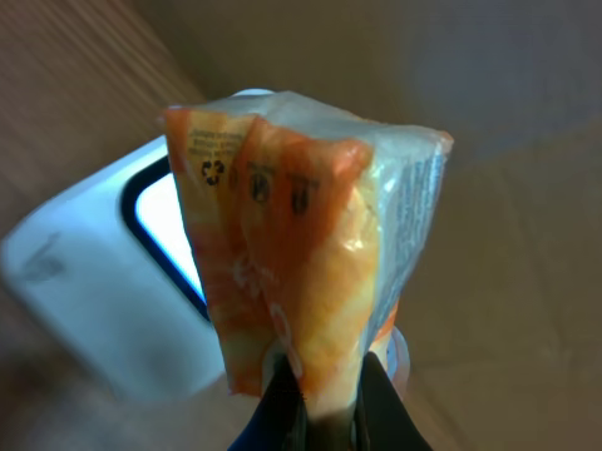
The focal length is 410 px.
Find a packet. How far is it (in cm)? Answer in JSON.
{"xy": [306, 181], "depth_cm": 6.8}
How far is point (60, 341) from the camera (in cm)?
17.2
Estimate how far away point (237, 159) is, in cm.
7.6
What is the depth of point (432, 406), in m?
0.33
